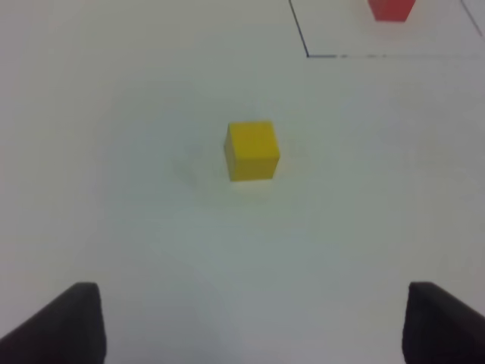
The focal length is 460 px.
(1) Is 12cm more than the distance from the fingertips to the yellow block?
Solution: No.
